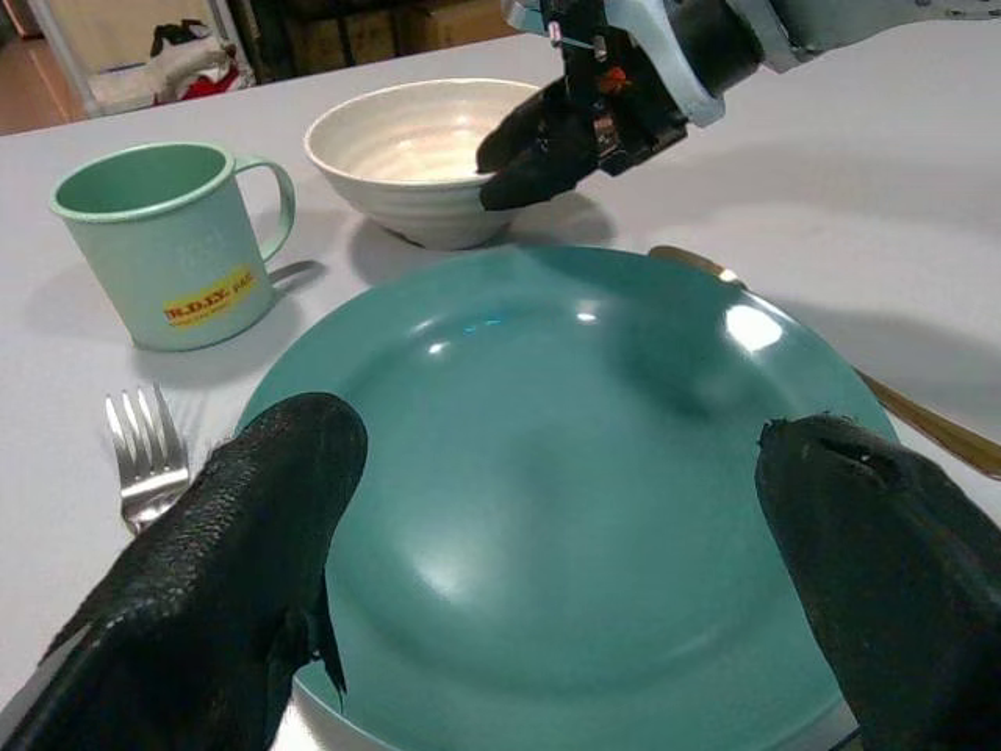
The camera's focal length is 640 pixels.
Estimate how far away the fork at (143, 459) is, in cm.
24.5
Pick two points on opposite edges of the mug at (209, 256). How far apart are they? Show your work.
Real size ≈ 10.3 cm
Edge pixels: (141, 146), (251, 323)
Size in pixels = √((251 - 141)² + (323 - 146)²) = 208 px
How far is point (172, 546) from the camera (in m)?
0.06
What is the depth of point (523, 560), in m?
0.21
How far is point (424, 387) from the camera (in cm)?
27.5
